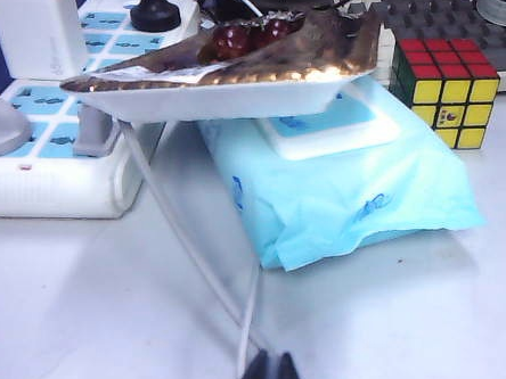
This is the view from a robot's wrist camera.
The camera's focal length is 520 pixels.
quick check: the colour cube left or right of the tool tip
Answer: In this image, the colour cube sits on the gripper's right.
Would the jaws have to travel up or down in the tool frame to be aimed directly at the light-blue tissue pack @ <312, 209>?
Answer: In the end effector's frame, the vertical direction toward the light-blue tissue pack @ <312, 209> is down.
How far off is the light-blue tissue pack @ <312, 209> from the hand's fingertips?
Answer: Distance from the claw tips to the light-blue tissue pack is estimated at 15.1 cm.
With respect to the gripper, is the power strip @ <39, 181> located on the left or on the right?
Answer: Compared with the jaws, the power strip @ <39, 181> is off to the left.
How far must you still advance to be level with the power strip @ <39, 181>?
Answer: Along the gripper's pointing direction, the power strip @ <39, 181> lies ahead of the fingertips by 16.2 cm.
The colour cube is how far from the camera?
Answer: The camera is separated from the colour cube by 31.7 cm.
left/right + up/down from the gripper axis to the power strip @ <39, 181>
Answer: The alignment correction needed for the power strip @ <39, 181> in the gripper's frame is 14.0 cm to the left and 6.6 cm down.
